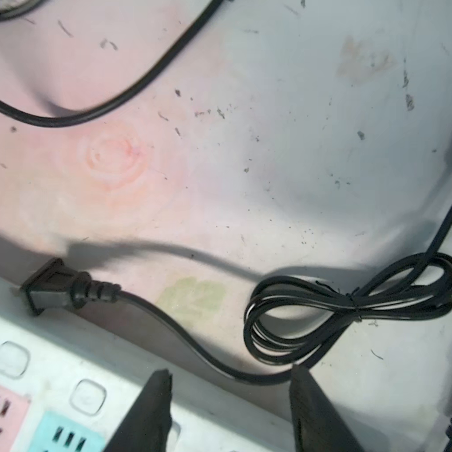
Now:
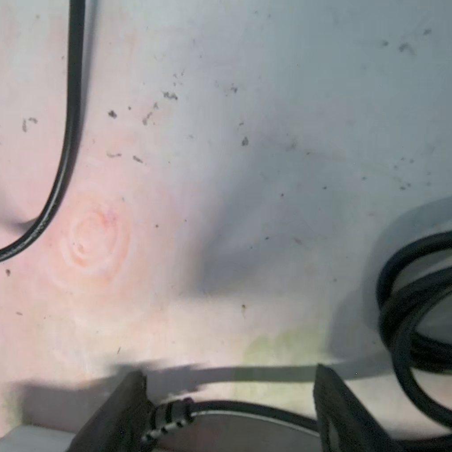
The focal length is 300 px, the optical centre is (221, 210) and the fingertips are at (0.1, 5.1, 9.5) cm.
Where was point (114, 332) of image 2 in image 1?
[89, 225]
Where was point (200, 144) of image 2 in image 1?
[221, 152]
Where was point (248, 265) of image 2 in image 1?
[209, 235]
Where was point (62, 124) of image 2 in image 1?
[141, 71]
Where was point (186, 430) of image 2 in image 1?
[106, 308]
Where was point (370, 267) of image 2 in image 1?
[267, 272]
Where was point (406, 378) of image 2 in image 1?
[247, 334]
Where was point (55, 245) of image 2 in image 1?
[75, 139]
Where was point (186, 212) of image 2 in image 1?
[190, 183]
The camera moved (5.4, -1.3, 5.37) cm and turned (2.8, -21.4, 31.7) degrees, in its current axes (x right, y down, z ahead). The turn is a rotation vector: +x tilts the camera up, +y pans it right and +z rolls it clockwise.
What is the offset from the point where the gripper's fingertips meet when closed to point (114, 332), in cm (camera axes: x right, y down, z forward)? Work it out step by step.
In image 1: (89, 225)
Lens distortion: small
With the camera's turn undone = (89, 225) rotated by (-2.8, 21.4, -31.7) degrees = (232, 271)
Shift in x = 232 − 114 = 118 px
Pixels from centre = 232 − 221 = 11 px
Depth = (focal length × move right − pixels from centre × move ahead) ÷ shift = (300 × 5.4 − 11 × 5.37) ÷ 118 = (1620 − 59.07) ÷ 118 = 1560.93 ÷ 118 = 13.2 cm
Right of the camera ≈ -4.7 cm
Down from the camera ≈ 5.0 cm
Offset = (right, down, depth) − fingertips = (-4.7, 5.0, 13.2) − (0.1, 5.1, 9.5) = (-4.8, -0.1, 3.7) cm
Between the fingers? no
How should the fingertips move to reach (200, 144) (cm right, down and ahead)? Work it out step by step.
In image 1: (221, 152)
Lens distortion: small
With the camera's turn undone = (221, 152) rotated by (-2.8, 21.4, -31.7) degrees = (303, 142)
Shift in x = 303 − 200 = 103 px
Pixels from centre = 303 − 221 = 82 px
Depth = (focal length × move right − pixels from centre × move ahead) ÷ shift = (300 × 5.4 − 82 × 5.37) ÷ 103 = (1620 − 440.34) ÷ 103 = 1179.66 ÷ 103 = 11.5 cm
Right of the camera = (x − centre x) × depth ÷ focal length = (200 − 221) × 11.5 ÷ 300 = -0.8 cm
Down from the camera = (y − centre y) × depth ÷ focal length = (144 − 210) × 11.5 ÷ 300 = -2.5 cm
Offset = (right, down, depth) − fingertips = (-0.8, -2.5, 11.5) − (0.1, 5.1, 9.5) = (-0.9, -7.6, 2.0) cm
Between the fingers? no
